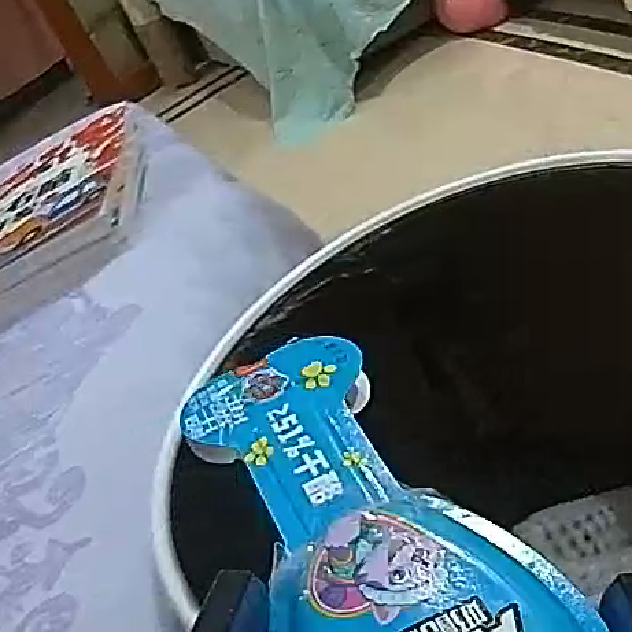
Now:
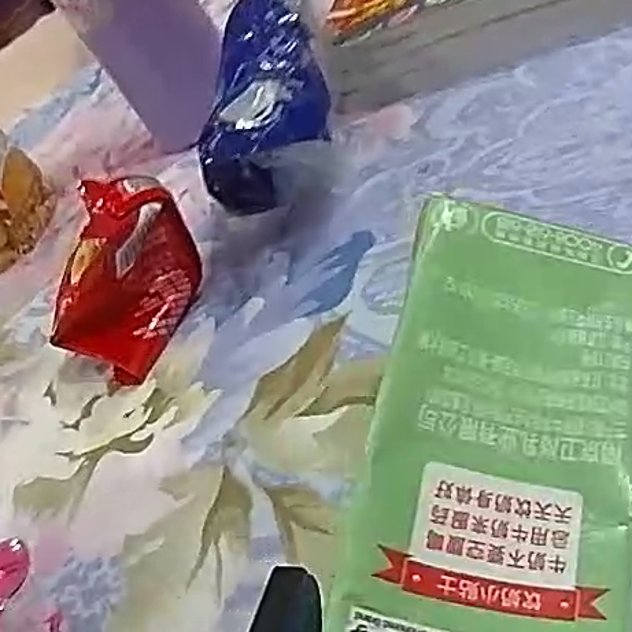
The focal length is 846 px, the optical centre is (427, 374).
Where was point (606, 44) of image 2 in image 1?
[65, 302]
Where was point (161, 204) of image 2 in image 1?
out of view
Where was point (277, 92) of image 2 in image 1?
out of view
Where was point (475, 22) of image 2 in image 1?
out of view
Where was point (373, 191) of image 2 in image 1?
out of view
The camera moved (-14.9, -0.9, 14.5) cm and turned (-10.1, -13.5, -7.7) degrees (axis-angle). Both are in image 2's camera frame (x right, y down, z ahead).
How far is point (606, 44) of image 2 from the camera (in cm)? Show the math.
Same point in image 1: (65, 302)
Lens distortion: too large to triangulate
Estimated depth ≈ 29.7 cm
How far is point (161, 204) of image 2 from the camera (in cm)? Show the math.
Same point in image 1: out of view, so can't triangulate
Estimated depth ≈ 28.3 cm
